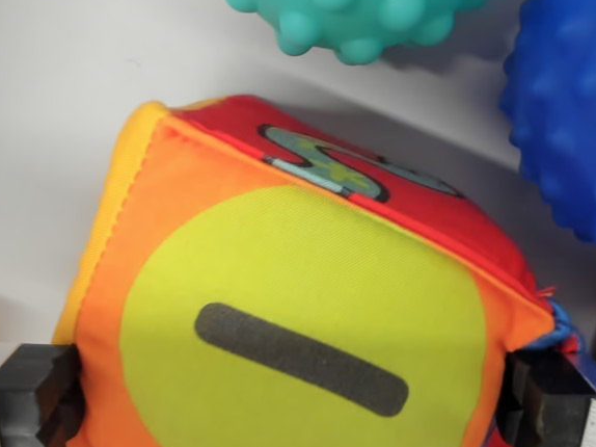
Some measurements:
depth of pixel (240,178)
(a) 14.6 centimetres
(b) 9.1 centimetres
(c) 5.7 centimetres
b
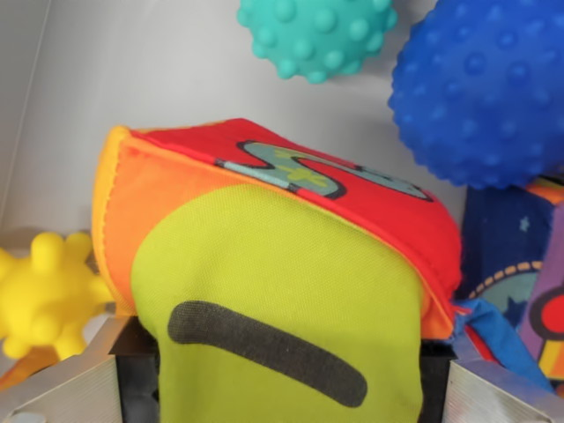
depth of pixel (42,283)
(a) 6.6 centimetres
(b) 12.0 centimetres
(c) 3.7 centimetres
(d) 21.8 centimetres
d
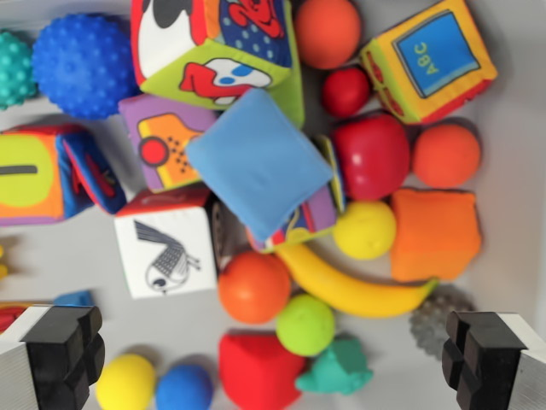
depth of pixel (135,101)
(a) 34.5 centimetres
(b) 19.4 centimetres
a
